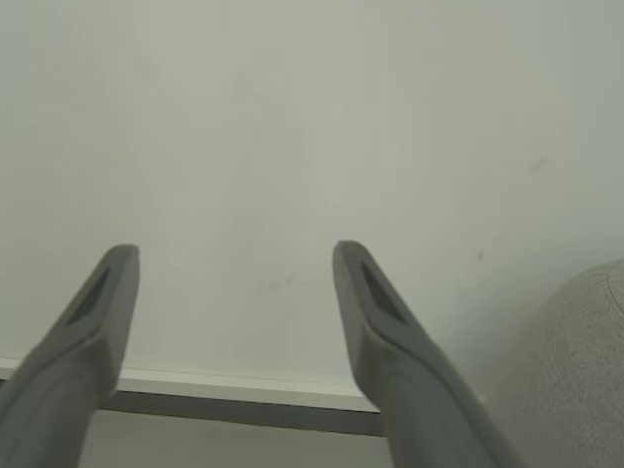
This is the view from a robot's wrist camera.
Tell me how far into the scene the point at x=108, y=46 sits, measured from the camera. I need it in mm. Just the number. 386
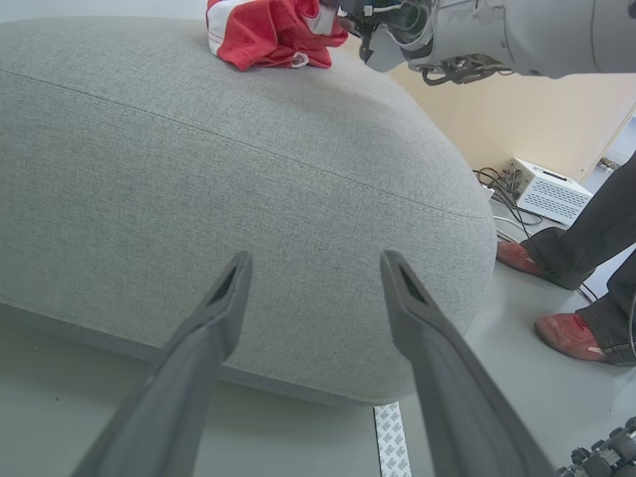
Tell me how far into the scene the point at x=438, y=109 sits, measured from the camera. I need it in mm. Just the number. 1492
